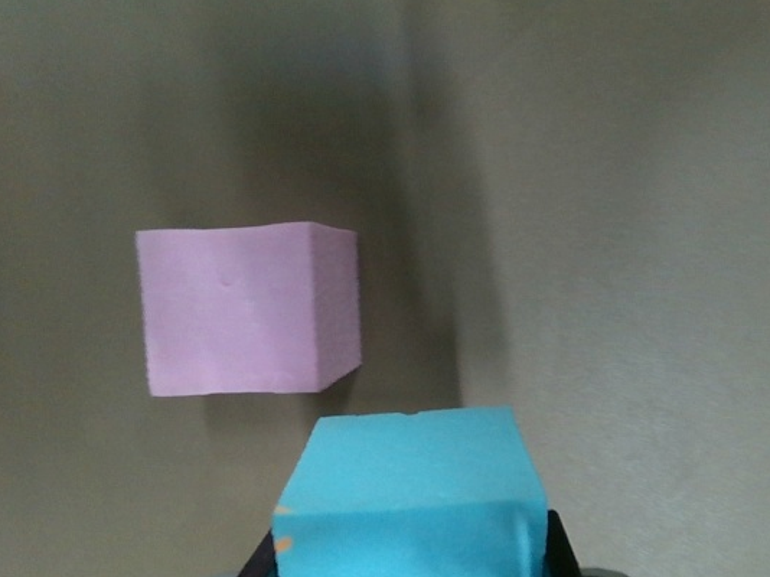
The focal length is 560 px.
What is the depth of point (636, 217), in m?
0.235
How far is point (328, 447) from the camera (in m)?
0.147
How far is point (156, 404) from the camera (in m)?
0.256
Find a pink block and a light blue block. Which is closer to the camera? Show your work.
Pink block: pixel (247, 309), depth ≈ 18.8 cm
Light blue block: pixel (410, 534), depth ≈ 11.7 cm
Compare the depths: 11.7 < 18.8
Answer: light blue block
